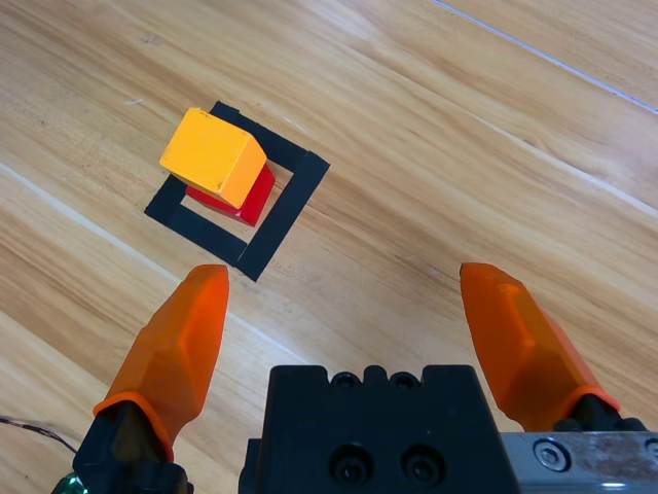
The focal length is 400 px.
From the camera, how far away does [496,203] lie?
0.289 meters

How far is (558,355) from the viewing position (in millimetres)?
96

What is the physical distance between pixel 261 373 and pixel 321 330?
5.1cm

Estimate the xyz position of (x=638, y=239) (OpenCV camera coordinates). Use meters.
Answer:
(0.218, -0.011, 0.280)

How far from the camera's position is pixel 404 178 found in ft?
0.967

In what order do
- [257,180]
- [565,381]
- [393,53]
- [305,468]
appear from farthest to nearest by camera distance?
[393,53]
[257,180]
[565,381]
[305,468]

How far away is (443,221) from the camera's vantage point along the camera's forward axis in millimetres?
289

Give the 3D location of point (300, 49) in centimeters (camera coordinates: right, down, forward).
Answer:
(-2.2, -16.0, 31.2)

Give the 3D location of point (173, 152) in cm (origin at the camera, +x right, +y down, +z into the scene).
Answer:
(-8.6, -5.7, 22.3)

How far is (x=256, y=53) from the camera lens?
31.4 cm

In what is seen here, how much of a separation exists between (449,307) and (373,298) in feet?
0.175

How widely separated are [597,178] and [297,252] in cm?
22.2

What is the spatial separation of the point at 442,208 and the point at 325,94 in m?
0.124

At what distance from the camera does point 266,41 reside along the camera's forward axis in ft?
1.032

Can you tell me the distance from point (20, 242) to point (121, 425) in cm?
30.2

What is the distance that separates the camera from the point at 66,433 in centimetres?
28.5

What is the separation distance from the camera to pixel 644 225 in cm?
28.0

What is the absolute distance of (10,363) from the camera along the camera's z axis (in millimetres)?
293

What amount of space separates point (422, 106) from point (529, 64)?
0.087 meters

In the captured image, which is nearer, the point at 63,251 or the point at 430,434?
the point at 430,434

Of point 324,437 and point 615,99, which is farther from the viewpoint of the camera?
point 615,99

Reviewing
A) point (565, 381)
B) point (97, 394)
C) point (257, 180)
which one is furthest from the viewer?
point (97, 394)

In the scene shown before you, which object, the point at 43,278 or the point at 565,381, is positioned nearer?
the point at 565,381
